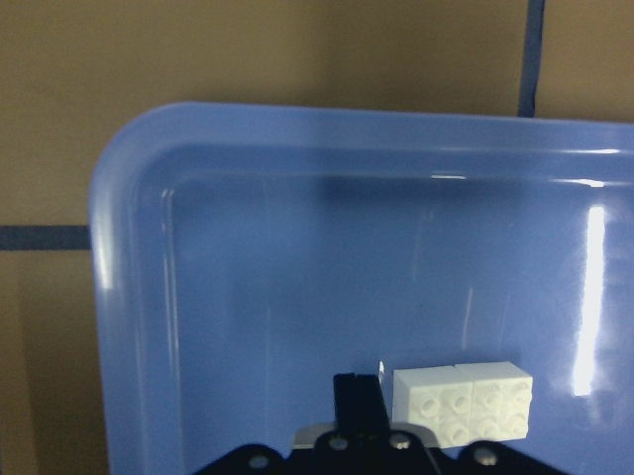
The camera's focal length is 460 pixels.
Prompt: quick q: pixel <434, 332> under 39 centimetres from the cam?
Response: yes

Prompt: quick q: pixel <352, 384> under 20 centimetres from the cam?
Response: yes

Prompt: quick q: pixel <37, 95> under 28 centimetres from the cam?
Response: yes

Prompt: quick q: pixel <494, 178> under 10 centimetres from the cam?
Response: no

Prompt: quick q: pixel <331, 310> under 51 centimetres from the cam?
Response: yes

